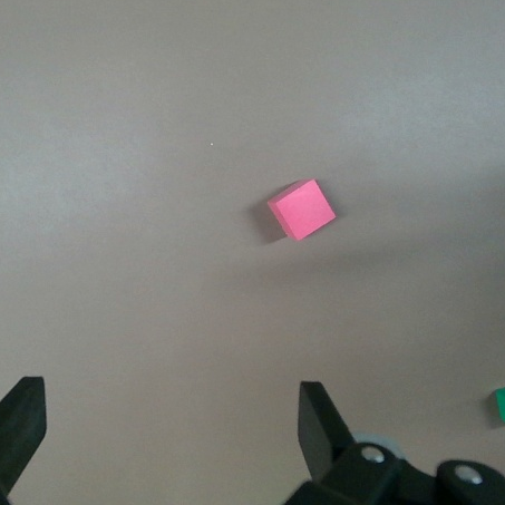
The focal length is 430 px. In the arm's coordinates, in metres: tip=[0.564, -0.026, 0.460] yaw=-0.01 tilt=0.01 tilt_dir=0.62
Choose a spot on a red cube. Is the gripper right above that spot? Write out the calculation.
Red cube: at (301, 209)
Where the gripper would land: (190, 258)
Gap right in the picture ≈ 0.147 m
Gap up in the picture ≈ 0.070 m
Picture right, in the arm's axes = (cos(yaw), sin(yaw)) = (cos(-0.01), sin(-0.01)) = (1.000, -0.010)
Picture up, in the arm's axes = (-sin(yaw), cos(yaw)) = (0.010, 1.000)
Move = gap right × picture right + gap up × picture up = 0.147 × (1.000, -0.010) + 0.070 × (0.010, 1.000) = (0.148, 0.069) m
Goal = tip + move = (0.564, -0.026) + (0.148, 0.069) = (0.712, 0.043) m
Distance to move = √(0.148² + 0.069²) = 0.163 m
Lined up (within 0.02 m)? 0.163 ≥ 0.02, so no
